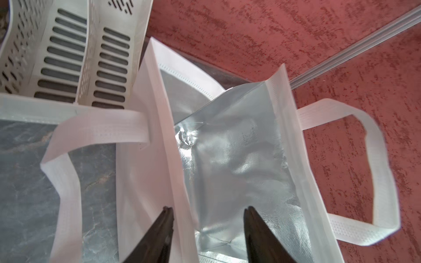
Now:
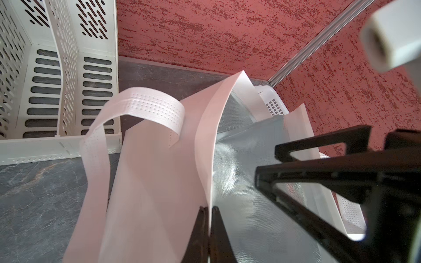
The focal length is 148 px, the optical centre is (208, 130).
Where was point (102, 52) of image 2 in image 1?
[123, 26]
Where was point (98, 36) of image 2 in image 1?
[123, 9]
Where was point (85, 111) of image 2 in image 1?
[98, 83]
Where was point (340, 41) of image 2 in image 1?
[349, 69]
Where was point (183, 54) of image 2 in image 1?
[201, 46]
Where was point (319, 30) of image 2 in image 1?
[331, 54]
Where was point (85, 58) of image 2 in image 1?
[104, 29]
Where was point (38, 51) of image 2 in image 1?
[59, 10]
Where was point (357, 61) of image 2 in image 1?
[360, 91]
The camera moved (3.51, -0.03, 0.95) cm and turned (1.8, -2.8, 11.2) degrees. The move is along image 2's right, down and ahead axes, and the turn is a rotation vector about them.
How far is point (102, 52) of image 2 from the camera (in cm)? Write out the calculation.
Same point in image 1: (123, 26)
Lens distortion: small, but non-square pixels can throw off triangulation
Depth by eye ≈ 38.1 cm
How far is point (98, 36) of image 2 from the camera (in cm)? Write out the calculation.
Same point in image 1: (123, 9)
Lens distortion: small, but non-square pixels can throw off triangulation
Depth by eye ≈ 34.8 cm
